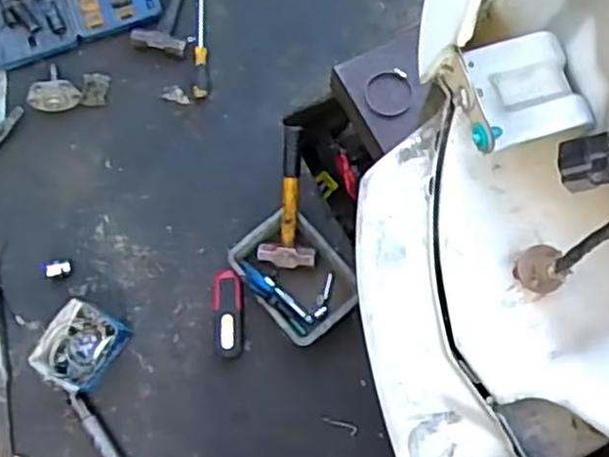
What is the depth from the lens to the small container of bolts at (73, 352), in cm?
135.8
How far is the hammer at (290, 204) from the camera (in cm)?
139.5
